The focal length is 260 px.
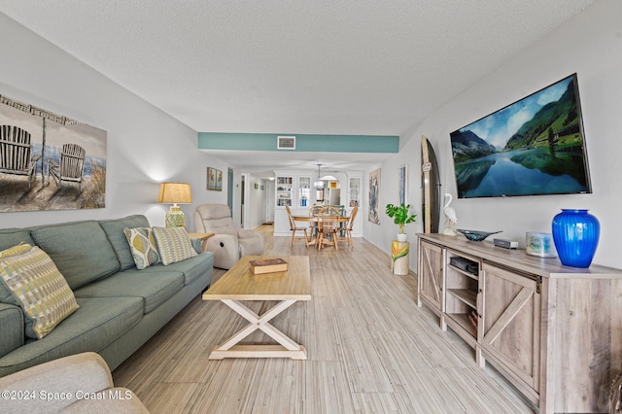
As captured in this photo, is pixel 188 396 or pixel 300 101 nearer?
pixel 188 396

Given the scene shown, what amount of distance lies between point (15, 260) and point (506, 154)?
331cm

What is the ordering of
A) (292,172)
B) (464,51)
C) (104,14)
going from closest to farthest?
(104,14)
(464,51)
(292,172)

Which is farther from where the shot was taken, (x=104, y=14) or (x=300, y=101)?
(x=300, y=101)

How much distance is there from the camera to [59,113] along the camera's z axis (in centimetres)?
226

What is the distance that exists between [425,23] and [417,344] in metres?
2.40

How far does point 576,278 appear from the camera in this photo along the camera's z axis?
1322mm

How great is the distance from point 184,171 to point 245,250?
5.79 feet

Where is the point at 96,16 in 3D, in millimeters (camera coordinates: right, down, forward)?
(-1509, -1344, 1838)

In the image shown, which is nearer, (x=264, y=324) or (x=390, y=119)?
(x=264, y=324)

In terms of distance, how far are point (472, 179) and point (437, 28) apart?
1.39 metres

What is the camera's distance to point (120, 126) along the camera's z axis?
301 centimetres

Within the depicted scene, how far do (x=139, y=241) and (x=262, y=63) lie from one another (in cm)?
203

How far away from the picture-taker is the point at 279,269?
2275mm

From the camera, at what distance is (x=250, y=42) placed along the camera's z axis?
2.10 meters

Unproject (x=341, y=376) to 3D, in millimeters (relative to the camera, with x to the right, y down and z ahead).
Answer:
(198, 1098, 1690)

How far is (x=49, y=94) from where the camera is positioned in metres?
2.17

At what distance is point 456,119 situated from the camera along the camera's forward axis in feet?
10.0

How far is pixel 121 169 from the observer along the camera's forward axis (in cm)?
304

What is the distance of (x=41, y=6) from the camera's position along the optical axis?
175 centimetres

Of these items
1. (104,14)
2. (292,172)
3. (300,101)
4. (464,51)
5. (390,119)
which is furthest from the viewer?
(292,172)

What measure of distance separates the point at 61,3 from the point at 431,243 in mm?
3431

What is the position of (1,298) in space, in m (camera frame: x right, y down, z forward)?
(-1.54, 0.46, 1.30)
